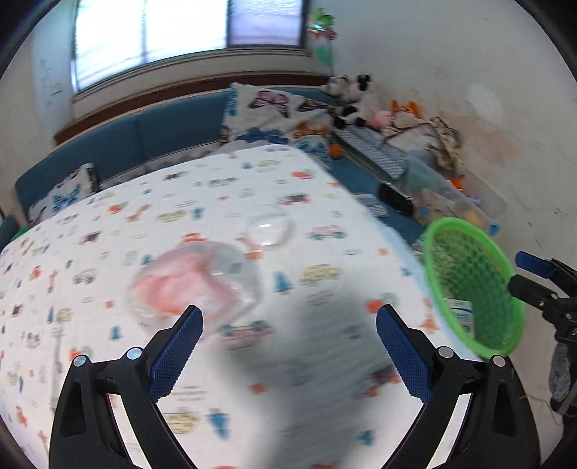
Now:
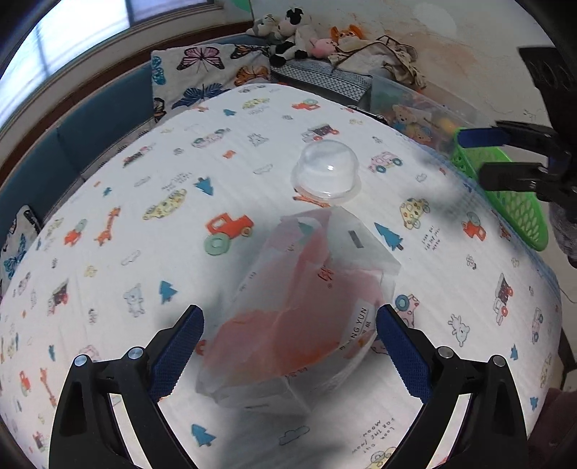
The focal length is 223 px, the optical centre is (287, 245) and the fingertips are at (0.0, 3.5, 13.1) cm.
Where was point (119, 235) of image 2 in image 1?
[140, 221]
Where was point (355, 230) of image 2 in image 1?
[242, 264]
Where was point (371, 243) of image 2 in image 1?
[247, 276]
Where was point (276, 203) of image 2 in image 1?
[225, 237]
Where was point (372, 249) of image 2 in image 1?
[243, 279]
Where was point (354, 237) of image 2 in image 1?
[235, 267]
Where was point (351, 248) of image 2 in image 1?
[227, 271]
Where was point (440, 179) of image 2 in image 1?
[373, 257]
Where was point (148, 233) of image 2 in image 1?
[155, 227]
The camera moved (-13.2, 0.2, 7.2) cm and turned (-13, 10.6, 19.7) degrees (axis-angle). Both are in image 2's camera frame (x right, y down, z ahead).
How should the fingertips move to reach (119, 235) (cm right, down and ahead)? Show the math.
Match in image 1: (140, 221)
Lens distortion: too large to triangulate
Depth ≈ 17.6 cm
Right of the camera ≈ -16.9 cm
Down from the camera ≈ -1.1 cm
From the fingertips = (right, down, depth) - fingertips = (-16.9, -1.1, 17.6) - (0.0, 3.5, 13.1) = (-16.9, -4.6, 4.5) cm
Would the fingertips close on that exact spot? no
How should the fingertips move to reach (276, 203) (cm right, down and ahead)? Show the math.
Match in image 1: (225, 237)
Lens distortion: small
Corrected for the turn = (225, 237) rotated by (13, -10.6, -19.7) degrees = (168, 215)
Shift in x = 168 - 276 = -108 px
Pixels from centre = 168 - 287 = -119 px
Depth = (focal length * move right - pixels from centre * move ahead) / shift = (223 * (-13.2) - (-119) * 7.2) / (-108) = (-2943.6 - (-856.8)) / (-108) = -2086.8 / (-108) = 19.3 cm
Right of the camera = (x - centre x) * depth / focal length = (276 - 287) * 19.3 / 223 = -1.0 cm
Down from the camera = (y - centre y) * depth / focal length = (203 - 245) * 19.3 / 223 = -3.6 cm
From the fingertips = (right, down, depth) - fingertips = (-1.0, -3.6, 19.3) - (0.0, 3.5, 13.1) = (-1.0, -7.1, 6.2) cm
Would the fingertips close on that exact spot? no
